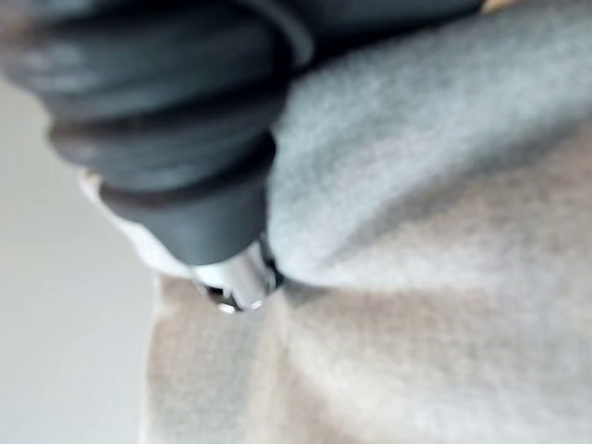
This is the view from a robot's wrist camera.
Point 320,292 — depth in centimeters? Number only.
8.4

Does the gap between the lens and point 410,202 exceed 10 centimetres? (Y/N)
N

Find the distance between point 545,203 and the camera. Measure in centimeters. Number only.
6.5

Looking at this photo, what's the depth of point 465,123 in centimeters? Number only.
6.6

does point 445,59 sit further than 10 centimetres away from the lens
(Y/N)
N

